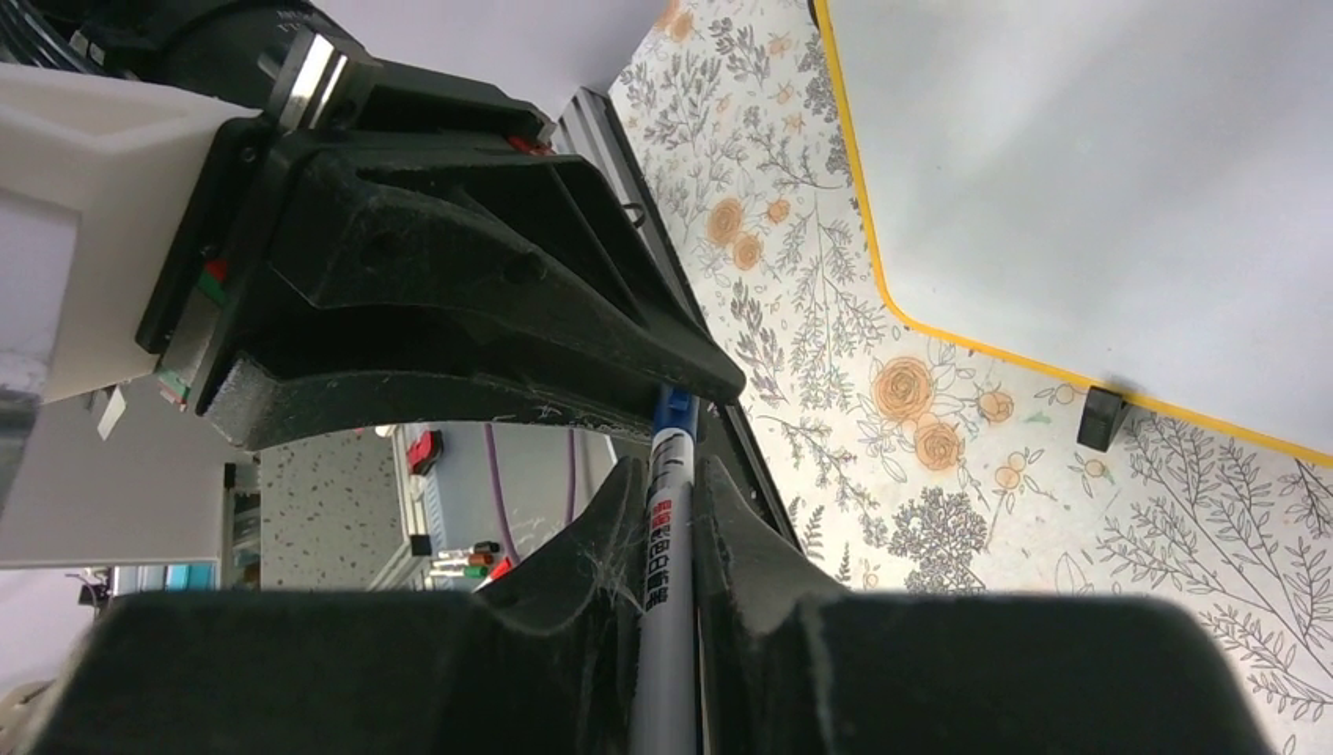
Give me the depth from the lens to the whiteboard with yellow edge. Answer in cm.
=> 24.1
